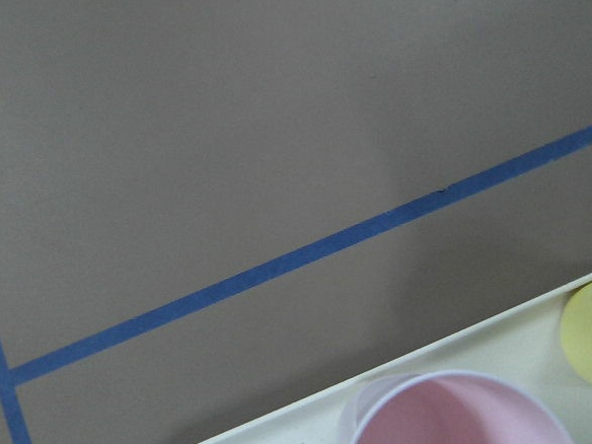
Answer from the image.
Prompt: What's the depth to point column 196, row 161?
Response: 27.4 centimeters, roughly.

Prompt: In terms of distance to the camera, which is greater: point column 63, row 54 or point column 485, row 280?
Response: Point column 63, row 54, I'd say.

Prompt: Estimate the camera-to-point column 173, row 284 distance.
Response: Depth: 26.5 centimeters.

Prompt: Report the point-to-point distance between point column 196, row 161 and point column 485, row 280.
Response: The distance is about 17.4 centimeters.

